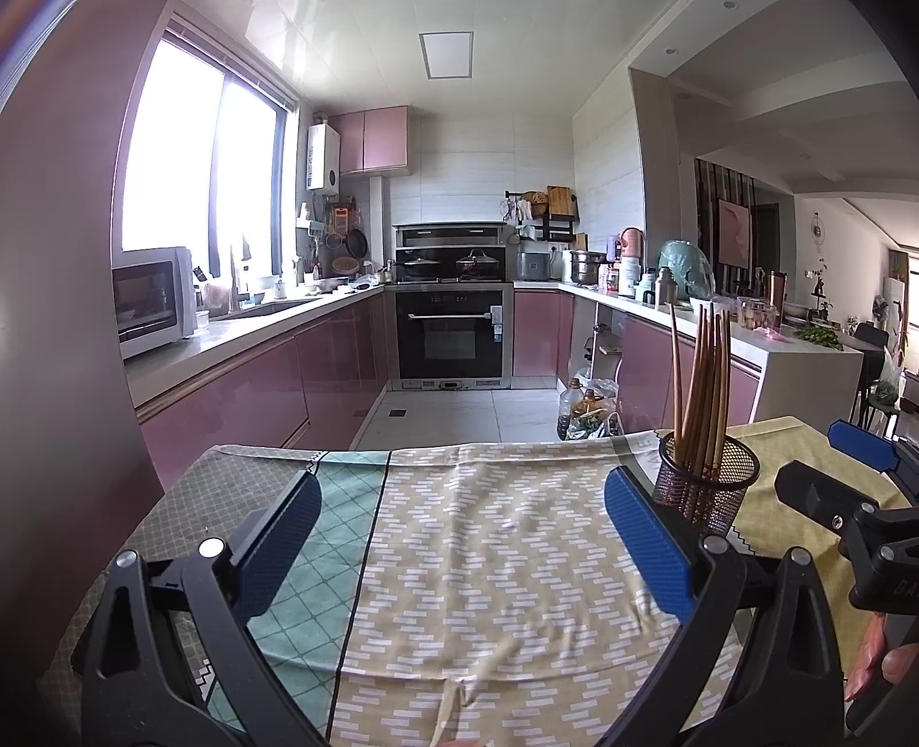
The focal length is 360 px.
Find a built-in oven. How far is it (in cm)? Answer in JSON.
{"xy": [451, 328], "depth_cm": 249.5}
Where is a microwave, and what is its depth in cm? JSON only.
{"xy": [164, 312], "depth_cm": 64.1}
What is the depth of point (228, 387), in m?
0.717
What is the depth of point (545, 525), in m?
0.297
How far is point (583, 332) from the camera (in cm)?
200.8
